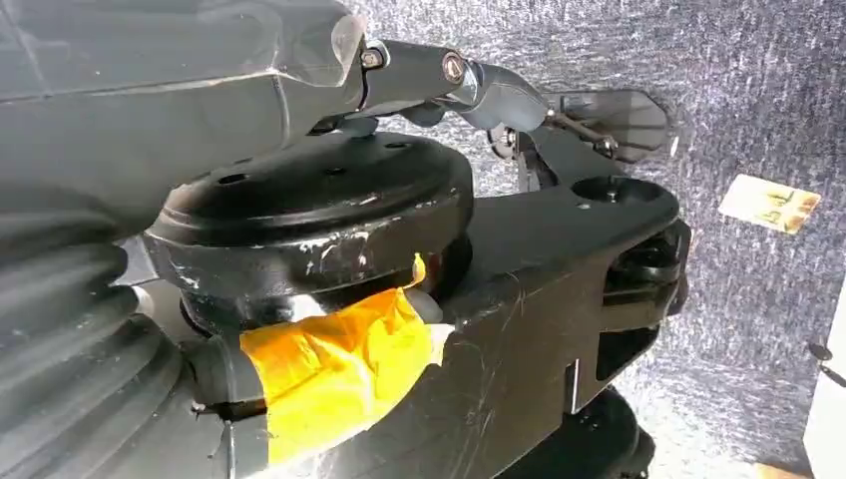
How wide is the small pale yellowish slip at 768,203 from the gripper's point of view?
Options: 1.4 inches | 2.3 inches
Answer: 2.3 inches
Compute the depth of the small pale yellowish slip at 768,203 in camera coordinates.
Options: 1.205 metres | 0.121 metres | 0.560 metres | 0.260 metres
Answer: 0.560 metres
